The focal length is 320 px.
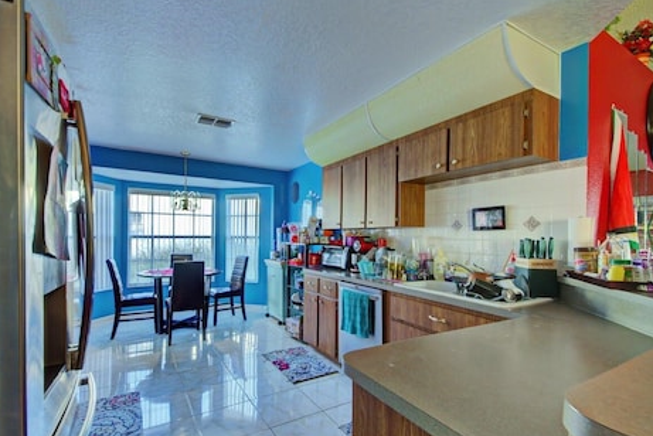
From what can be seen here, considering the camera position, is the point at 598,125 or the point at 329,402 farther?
the point at 329,402

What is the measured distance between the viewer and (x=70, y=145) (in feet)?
3.36

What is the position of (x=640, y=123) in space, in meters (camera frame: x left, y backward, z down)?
(-2.15, -2.29, -0.65)

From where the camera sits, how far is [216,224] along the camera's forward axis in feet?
20.5

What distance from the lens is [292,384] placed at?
9.21ft

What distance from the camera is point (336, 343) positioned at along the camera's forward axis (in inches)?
126

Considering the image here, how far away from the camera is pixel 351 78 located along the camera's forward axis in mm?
2473

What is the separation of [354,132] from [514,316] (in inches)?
84.3

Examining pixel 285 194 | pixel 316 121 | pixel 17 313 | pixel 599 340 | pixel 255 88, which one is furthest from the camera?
pixel 285 194

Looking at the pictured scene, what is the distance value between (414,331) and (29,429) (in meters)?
2.12

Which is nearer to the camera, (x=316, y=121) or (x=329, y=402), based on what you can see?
(x=329, y=402)

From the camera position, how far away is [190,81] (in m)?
2.47

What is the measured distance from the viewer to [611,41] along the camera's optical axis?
6.91ft

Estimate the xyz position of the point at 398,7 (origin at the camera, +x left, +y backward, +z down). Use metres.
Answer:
(-0.37, -1.68, -1.08)

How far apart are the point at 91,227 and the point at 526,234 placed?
2517 millimetres

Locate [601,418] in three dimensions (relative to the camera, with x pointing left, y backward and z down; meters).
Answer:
(-0.31, -0.37, 0.23)

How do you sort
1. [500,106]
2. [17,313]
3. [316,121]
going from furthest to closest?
1. [316,121]
2. [500,106]
3. [17,313]

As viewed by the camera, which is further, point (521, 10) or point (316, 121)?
point (316, 121)

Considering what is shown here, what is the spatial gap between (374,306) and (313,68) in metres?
1.92

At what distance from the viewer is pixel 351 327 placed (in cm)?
289

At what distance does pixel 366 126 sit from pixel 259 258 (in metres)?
3.81

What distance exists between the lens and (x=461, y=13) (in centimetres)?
174

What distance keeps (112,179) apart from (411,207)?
4.92 metres
